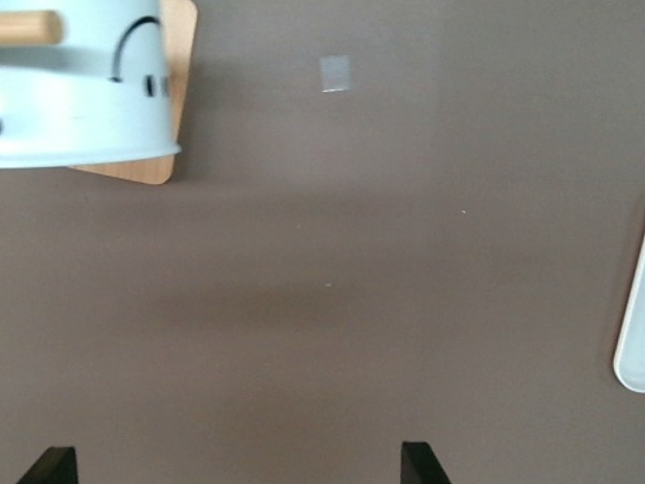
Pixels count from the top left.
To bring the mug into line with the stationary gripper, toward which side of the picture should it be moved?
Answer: right
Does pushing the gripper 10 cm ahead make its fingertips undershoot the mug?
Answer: No.
